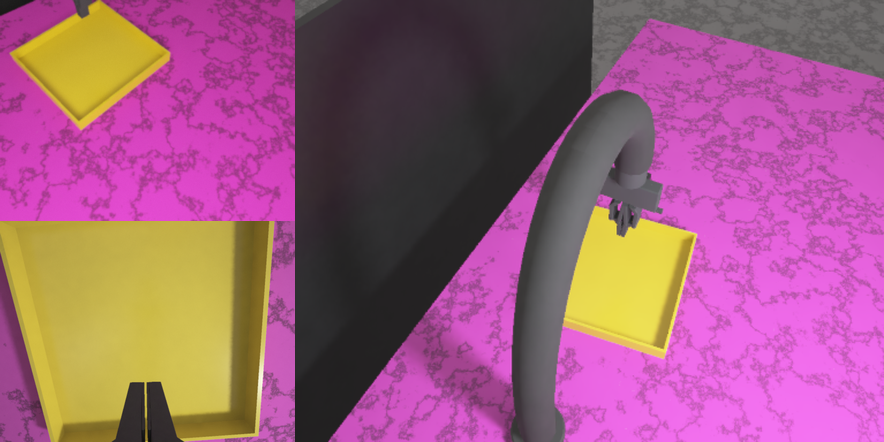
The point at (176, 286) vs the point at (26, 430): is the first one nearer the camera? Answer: yes
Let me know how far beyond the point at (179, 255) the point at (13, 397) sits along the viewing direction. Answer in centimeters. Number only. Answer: 4.8
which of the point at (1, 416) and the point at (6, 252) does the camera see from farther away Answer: point at (1, 416)
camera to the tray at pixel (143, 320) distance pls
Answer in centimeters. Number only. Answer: 22.0
